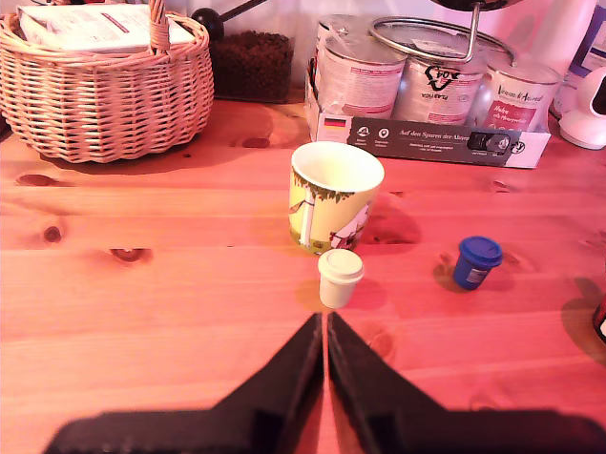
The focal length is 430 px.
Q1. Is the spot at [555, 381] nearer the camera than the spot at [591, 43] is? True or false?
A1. true

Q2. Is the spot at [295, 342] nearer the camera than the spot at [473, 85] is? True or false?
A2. true

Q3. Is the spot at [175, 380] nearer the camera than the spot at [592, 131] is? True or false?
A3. true

